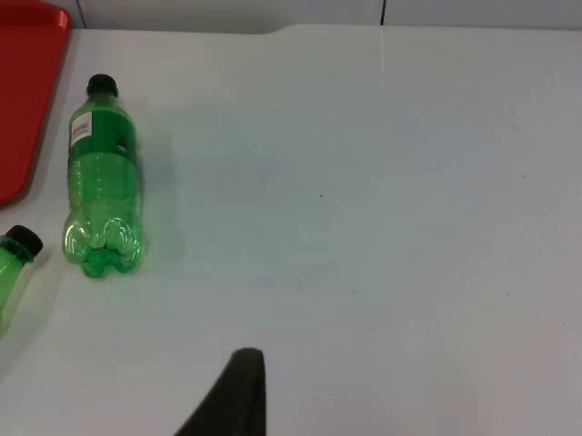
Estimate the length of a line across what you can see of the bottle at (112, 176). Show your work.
Real span ≈ 5.9 cm
Edge pixels: (68, 176), (139, 176)
Span in pixels = 139 - 68 = 71 px
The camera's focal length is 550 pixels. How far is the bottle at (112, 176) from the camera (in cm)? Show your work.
Depth = focal length × real span / span in pixels = 550 × 5.9 / 71 = 45.7 cm
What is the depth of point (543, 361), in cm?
42.3
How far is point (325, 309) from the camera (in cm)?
45.1
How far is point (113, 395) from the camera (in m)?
0.40
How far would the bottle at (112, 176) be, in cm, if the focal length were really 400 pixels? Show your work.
Depth = focal length × real span / span in pixels = 400 × 5.9 / 71 = 33.2 cm
